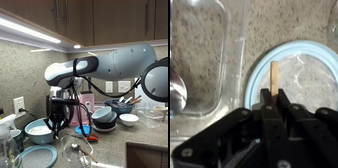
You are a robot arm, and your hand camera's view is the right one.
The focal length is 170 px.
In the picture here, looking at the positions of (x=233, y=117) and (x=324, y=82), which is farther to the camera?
(x=324, y=82)

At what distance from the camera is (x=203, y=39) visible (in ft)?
0.785

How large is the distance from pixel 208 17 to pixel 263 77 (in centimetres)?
11.8

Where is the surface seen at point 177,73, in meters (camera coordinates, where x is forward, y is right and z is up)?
(0.218, -0.099, 0.013)

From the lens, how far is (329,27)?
0.301m

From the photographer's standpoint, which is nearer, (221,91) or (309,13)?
(221,91)

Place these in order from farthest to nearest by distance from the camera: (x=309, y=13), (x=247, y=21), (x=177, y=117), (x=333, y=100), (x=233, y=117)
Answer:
(x=333, y=100), (x=309, y=13), (x=247, y=21), (x=177, y=117), (x=233, y=117)

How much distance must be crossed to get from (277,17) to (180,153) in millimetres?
245

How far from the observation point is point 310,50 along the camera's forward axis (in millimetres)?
284

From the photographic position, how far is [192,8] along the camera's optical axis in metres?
0.233

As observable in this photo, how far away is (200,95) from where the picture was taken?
24.3 cm

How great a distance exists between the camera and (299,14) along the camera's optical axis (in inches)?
11.17

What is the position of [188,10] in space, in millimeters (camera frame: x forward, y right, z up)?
(231, -88, 99)

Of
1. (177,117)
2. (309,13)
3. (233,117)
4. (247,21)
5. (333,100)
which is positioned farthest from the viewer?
(333,100)

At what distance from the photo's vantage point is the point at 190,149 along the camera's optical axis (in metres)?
0.085

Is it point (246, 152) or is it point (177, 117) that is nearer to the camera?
point (246, 152)

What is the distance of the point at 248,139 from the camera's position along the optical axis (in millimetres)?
124

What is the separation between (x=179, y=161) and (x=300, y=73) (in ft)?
0.807

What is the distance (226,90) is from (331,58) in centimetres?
17.8

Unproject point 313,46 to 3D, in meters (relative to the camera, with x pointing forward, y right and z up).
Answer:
(0.283, 0.094, 0.059)

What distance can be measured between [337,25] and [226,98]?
20.8 centimetres

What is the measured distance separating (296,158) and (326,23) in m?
0.280

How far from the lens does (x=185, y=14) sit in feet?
0.755
